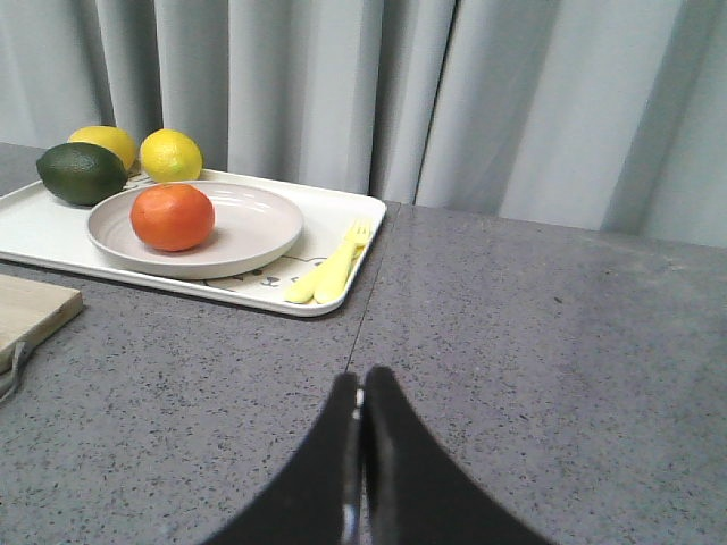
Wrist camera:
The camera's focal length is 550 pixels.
Measure how far the surface at <342, 404> and the surface at <120, 485> are from each other.
[A] 73 cm [B] 125 cm [C] 25 cm [D] 43 cm
Answer: [C] 25 cm
Camera-to-surface at <227, 421> range?
[A] 8 cm [B] 21 cm [C] 34 cm [D] 13 cm
Answer: [C] 34 cm
the depth at the surface at <156, 18>?
[A] 132 cm [B] 68 cm
Answer: [B] 68 cm
